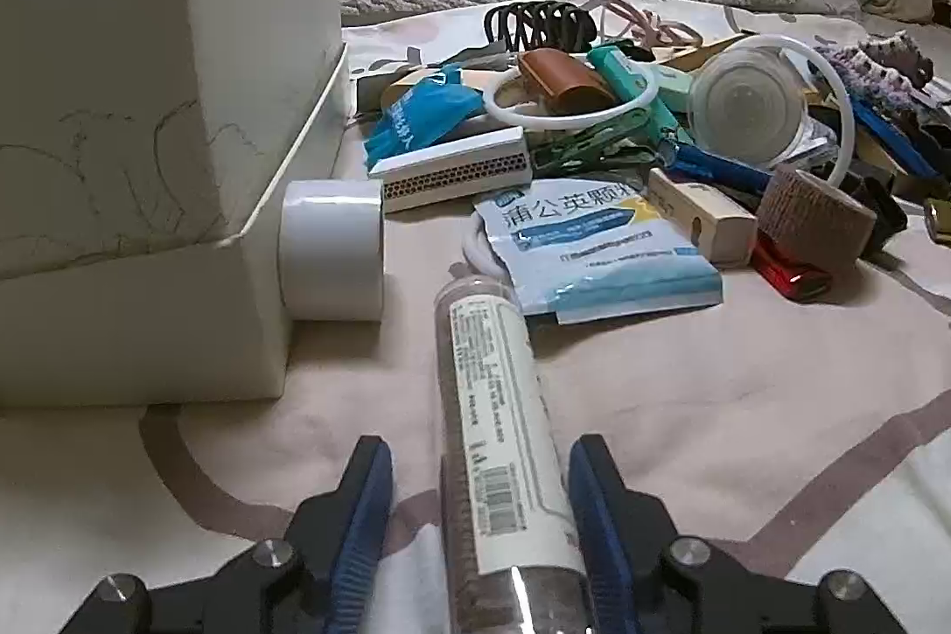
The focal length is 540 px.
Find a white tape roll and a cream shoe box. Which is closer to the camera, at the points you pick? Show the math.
White tape roll: at (332, 249), depth ≈ 14.1 cm
Cream shoe box: at (43, 205), depth ≈ 9.4 cm
Depths: 9.4 < 14.1
Closer to the camera: cream shoe box
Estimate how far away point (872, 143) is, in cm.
21.8
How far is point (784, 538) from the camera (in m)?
0.093
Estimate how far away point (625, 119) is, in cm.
19.7
